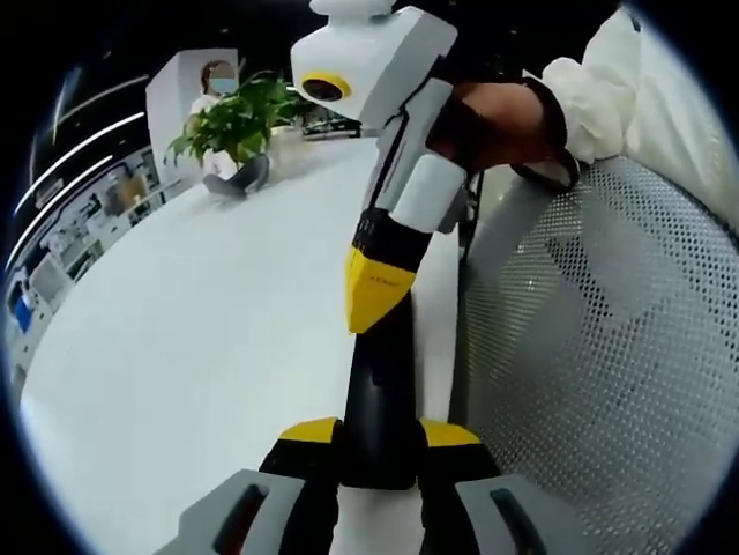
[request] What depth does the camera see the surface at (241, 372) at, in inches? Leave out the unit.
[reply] 5.9
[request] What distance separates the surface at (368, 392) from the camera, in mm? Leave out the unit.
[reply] 115
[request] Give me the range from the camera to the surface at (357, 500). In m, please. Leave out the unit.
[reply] 0.092
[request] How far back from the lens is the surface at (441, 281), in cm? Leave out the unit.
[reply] 21.4
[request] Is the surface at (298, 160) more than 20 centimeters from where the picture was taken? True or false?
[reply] true
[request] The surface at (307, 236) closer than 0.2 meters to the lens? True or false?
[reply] false
